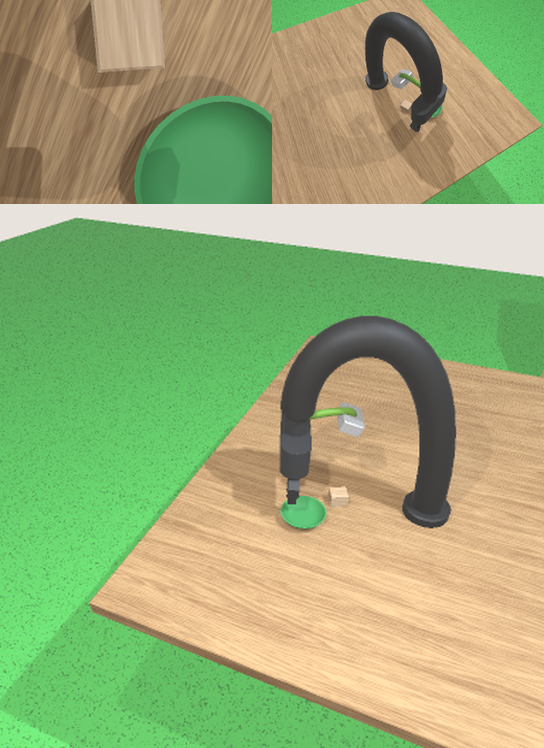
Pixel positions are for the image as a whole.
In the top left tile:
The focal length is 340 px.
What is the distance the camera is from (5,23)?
16.6cm

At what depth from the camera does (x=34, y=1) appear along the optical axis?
6.50 inches

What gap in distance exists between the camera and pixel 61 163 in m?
0.184

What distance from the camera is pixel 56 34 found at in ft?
0.557

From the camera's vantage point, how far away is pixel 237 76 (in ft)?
0.604

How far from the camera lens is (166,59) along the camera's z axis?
178 millimetres

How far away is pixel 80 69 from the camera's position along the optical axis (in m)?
0.175

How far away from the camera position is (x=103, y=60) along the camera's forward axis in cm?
14.8
